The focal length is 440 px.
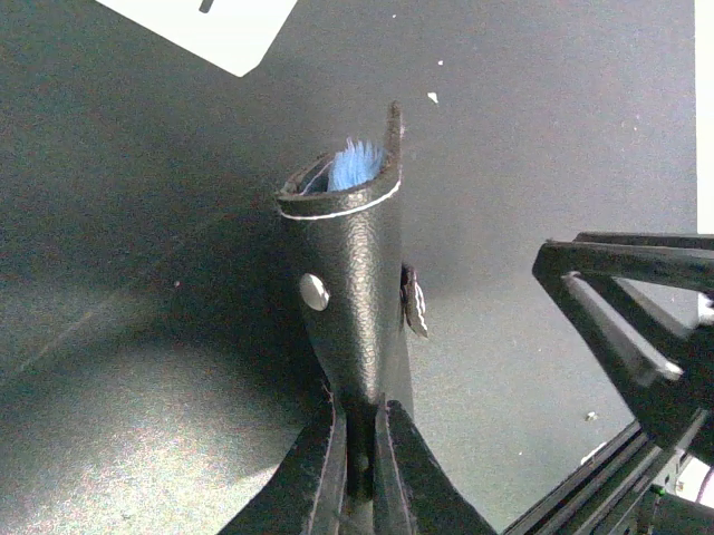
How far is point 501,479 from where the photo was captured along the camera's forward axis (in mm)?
234

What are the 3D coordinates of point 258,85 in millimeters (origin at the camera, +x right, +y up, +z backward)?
(-31, 59, -137)

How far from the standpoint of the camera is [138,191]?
11.5cm

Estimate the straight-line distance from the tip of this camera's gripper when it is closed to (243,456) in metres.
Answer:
0.06

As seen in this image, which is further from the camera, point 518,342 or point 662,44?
point 662,44

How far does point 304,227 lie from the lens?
66mm

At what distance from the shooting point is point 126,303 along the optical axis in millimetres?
113

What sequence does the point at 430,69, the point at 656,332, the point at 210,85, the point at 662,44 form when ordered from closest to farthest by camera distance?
the point at 210,85
the point at 656,332
the point at 430,69
the point at 662,44

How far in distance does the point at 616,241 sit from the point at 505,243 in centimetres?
5.8

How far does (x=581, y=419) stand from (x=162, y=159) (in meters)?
0.31

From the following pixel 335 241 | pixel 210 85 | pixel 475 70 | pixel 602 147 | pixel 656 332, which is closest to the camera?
pixel 335 241

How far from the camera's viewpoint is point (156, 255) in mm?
118

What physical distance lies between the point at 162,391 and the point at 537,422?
22.1cm

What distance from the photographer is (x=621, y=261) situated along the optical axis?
0.498 ft

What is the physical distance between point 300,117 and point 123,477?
0.390 ft

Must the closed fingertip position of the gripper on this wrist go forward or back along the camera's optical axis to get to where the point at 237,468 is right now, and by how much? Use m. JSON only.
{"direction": "forward", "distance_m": 0.037}

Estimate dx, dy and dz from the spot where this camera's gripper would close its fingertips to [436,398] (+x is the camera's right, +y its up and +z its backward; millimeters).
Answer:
(35, -24, -101)

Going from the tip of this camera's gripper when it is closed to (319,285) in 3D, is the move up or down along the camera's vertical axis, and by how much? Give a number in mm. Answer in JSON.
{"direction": "up", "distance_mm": 31}

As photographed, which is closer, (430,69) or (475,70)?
(430,69)

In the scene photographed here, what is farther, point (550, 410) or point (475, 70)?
point (550, 410)

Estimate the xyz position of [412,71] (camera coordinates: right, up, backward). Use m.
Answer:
(0.023, 0.085, -0.185)

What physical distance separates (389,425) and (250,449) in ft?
0.25

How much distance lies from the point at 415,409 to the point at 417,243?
0.233 feet

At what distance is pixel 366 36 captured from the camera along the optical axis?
16.8 cm

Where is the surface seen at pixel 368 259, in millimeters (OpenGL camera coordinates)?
(2, 2, -70)

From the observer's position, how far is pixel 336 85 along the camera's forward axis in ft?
0.52

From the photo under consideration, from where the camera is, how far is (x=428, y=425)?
7.61 inches
